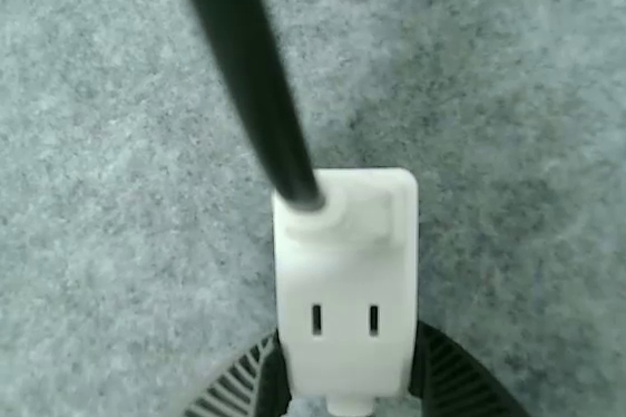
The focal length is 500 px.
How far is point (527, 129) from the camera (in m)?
0.128
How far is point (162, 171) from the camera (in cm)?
14.2
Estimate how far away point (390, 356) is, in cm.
10.7
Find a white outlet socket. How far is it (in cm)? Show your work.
Location: (346, 310)
Opposite edges: (276, 293), (417, 293)
Size in pixels = 417 − 276 = 141 px
Real size ≈ 2.9 cm
Depth = focal length × real size ÷ size in pixels = 500 × 2.9 ÷ 141 = 10.3 cm
